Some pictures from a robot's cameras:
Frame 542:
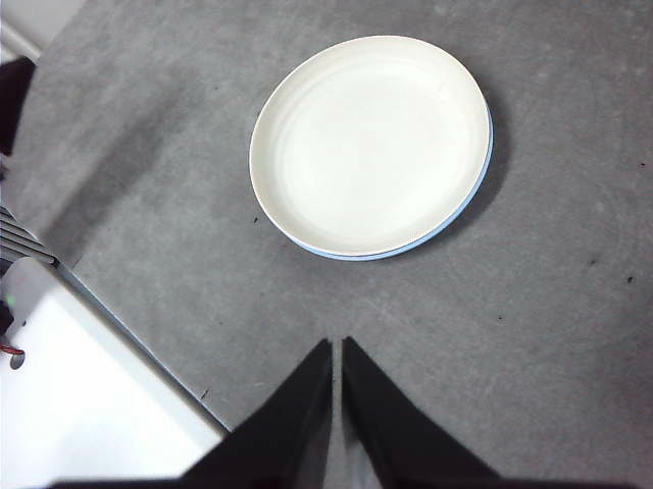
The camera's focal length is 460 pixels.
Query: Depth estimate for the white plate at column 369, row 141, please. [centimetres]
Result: 41.0 cm
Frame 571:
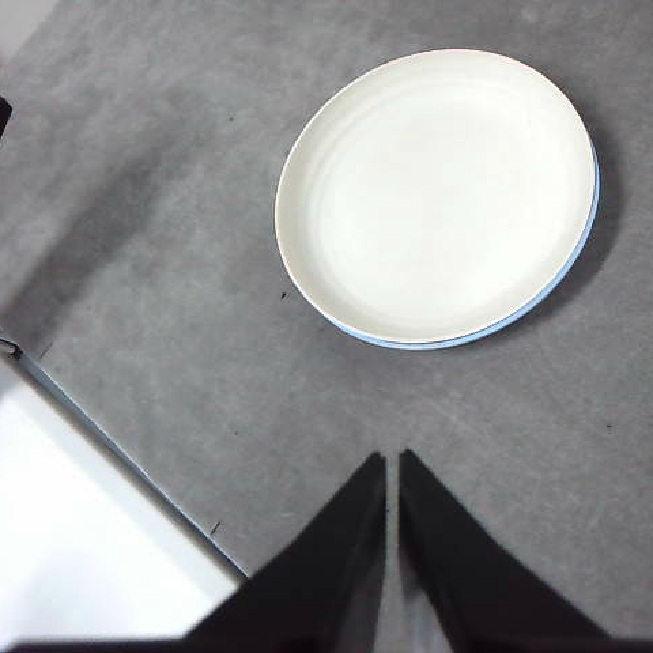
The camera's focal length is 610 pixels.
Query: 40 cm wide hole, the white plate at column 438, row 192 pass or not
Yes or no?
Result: yes
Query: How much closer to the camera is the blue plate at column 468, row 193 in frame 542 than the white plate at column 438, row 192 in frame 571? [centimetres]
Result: 6.6 cm
